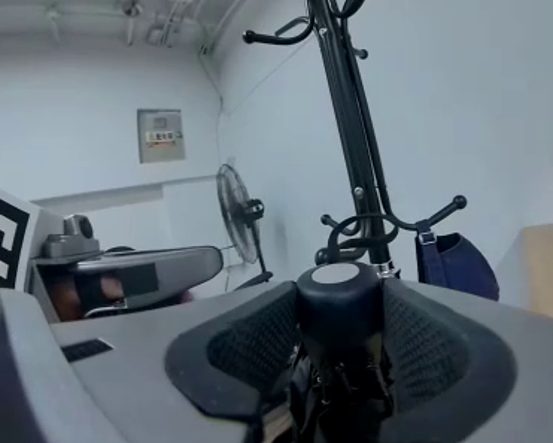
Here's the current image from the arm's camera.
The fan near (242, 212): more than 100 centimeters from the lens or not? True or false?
True
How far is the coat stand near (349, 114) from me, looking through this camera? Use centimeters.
28.1 centimeters
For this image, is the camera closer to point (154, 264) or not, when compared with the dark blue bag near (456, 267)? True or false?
True
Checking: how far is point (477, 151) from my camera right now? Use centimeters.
70.1 centimeters
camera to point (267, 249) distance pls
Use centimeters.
229.9 centimeters
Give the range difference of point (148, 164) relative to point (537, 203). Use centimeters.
164.0 centimeters
